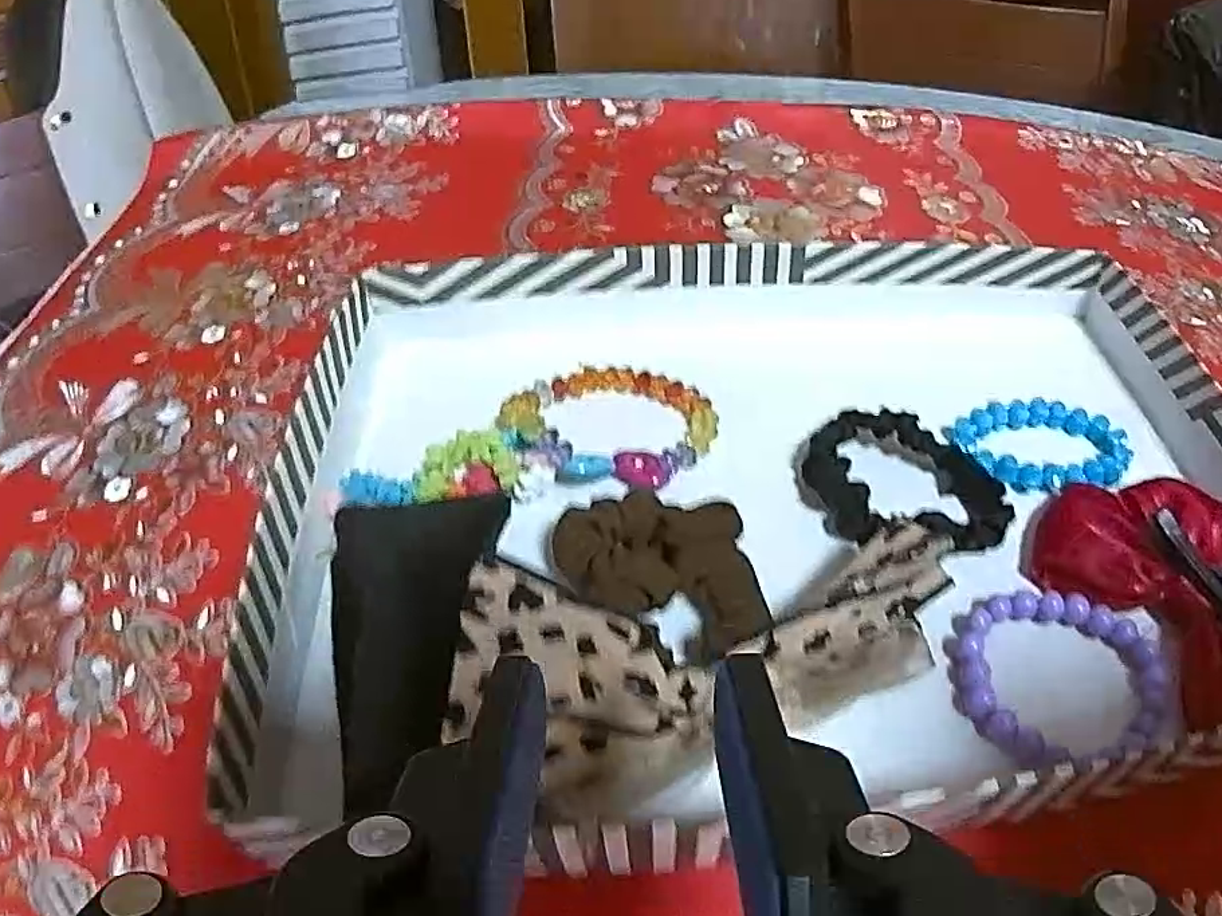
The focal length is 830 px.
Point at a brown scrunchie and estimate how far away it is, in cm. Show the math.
Location: (660, 554)
Opposite edges: (568, 508), (769, 609)
Span in pixels = √((769 - 568)² + (609 - 508)²) = 225 px
True span ≈ 6.6 cm
Depth = focal length × true span / span in pixels = 830 × 6.6 / 225 = 24.3 cm
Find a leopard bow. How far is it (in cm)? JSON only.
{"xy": [620, 655], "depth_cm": 18.5}
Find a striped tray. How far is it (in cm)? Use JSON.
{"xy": [774, 268], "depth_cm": 32.5}
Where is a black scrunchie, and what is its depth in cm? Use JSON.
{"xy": [888, 474], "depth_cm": 27.7}
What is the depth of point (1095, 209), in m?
0.43
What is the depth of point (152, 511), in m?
0.28
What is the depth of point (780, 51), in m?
0.90
